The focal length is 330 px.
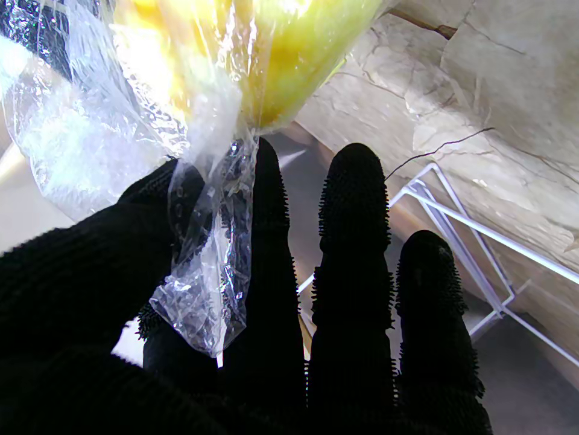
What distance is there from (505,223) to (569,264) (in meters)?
0.05

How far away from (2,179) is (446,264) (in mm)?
1103

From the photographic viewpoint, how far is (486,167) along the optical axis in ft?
0.69

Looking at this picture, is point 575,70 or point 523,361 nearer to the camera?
point 575,70

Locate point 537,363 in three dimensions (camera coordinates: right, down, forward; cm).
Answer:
(30.2, 17.8, 40.4)

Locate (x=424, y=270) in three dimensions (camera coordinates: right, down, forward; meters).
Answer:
(0.049, 0.020, 0.122)

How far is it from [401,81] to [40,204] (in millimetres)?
859

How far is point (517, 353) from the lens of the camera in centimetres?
41.3

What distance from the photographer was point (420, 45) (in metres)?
0.17

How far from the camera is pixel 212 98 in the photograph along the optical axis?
0.342ft

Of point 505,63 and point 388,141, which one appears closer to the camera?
point 505,63

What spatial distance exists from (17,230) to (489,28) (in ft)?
3.18

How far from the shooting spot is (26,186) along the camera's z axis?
2.613 ft

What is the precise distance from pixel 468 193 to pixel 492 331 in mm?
259

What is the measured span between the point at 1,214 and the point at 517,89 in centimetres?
105.7

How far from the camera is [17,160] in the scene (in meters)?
0.84

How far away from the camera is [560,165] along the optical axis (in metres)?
0.16

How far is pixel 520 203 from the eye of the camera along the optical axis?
0.21 meters

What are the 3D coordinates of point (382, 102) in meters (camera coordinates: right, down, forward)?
(0.072, -0.089, 0.264)

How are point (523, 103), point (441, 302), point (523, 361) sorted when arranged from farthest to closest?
point (523, 361), point (523, 103), point (441, 302)

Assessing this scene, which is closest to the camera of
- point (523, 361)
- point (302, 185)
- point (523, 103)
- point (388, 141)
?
point (523, 103)

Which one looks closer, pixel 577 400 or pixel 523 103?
pixel 523 103

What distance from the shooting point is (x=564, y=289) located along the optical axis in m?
0.29
